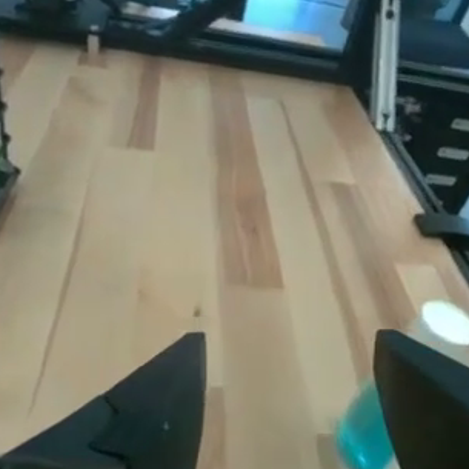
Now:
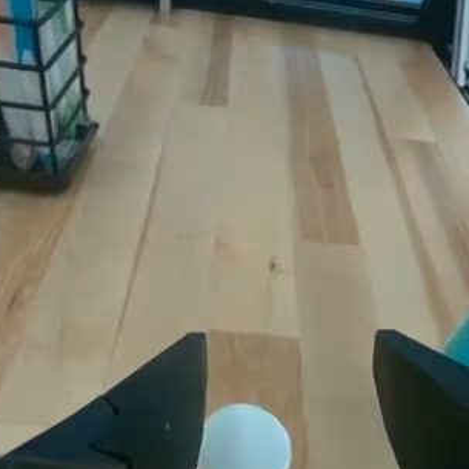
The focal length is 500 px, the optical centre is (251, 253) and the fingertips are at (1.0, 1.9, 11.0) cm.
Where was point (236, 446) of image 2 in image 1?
out of view
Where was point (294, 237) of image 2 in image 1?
[219, 283]
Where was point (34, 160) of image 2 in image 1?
out of view
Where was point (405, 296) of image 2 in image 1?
[326, 339]
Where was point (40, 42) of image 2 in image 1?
out of view
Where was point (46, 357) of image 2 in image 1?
out of view
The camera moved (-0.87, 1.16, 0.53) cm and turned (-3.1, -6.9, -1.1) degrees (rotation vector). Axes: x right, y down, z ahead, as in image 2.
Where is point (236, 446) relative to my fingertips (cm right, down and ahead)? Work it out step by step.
Same point in image 1: out of view, so can't triangulate
Depth by eye ≈ 11.4 cm
Right of the camera = (x − centre x) × depth / focal length = (236 − 251) × 11.4 / 500 = -0.3 cm
Down from the camera = (y − centre y) × depth / focal length = (446 − 253) × 11.4 / 500 = 4.4 cm
From the fingertips = (right, down, depth) − fingertips = (-0.3, 4.4, 11.4) − (1.0, 1.9, 11.0) = (-1.3, 2.5, 0.4) cm
Would the fingertips close on that exact spot? no
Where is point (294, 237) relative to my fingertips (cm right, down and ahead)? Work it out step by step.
Same point in image 1: (219, 283)
Lens distortion: small
Without the rotation = (219, 283) rotated by (3.1, 6.9, 1.1) degrees = (279, 256)
Disparity in y = 256 − 237 = 19 px
Pixels from centre = 256 − 253 = 3 px
Depth = (focal length × move down − pixels from centre × move ahead) / disparity = (500 × 1.16 − 3 × 0.53) / 19 = (580 − 1.59) / 19 = 578.41 / 19 = 30.4 cm
Right of the camera = (x − centre x) × depth / focal length = (294 − 251) × 30.4 / 500 = 2.6 cm
Down from the camera = (y − centre y) × depth / focal length = (237 − 253) × 30.4 / 500 = -1.0 cm
From the fingertips = (right, down, depth) − fingertips = (2.6, -1.0, 30.4) − (1.0, 1.9, 11.0) = (1.6, -2.9, 19.4) cm
Would the fingertips close on that exact spot? no
